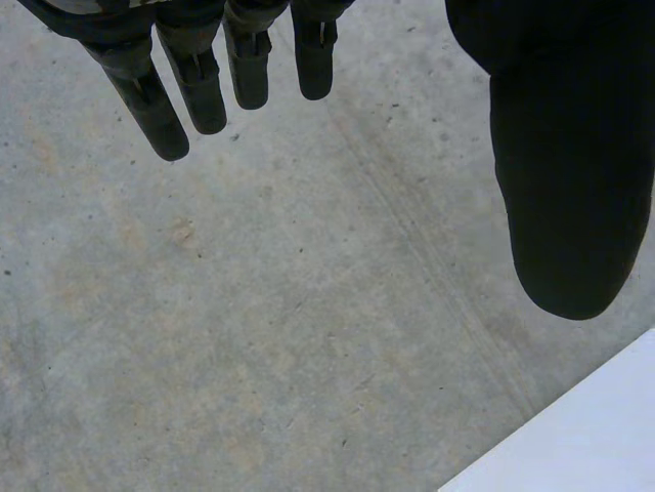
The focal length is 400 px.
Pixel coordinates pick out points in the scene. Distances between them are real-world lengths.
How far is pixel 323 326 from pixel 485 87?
15.76 inches

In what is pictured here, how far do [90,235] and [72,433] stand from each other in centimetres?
22.2

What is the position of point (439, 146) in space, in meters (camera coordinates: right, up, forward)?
(0.149, 0.139, 0.539)

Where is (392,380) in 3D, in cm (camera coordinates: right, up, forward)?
(7.6, -15.5, 47.4)

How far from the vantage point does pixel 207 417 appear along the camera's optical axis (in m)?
0.449

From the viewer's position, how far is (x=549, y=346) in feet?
1.631

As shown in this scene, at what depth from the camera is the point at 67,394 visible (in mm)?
443

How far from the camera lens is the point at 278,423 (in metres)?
0.454

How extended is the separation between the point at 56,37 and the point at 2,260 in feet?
0.979

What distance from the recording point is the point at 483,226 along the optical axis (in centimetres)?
52.1

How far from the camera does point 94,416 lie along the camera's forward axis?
440mm

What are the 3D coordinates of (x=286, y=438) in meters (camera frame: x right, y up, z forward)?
(-0.048, -0.213, 0.452)

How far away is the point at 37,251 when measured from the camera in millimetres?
469

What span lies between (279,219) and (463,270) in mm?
239

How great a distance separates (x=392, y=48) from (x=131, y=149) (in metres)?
0.377

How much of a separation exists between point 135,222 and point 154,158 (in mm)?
86

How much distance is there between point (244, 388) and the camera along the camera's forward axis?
0.458m

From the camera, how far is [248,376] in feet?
1.514
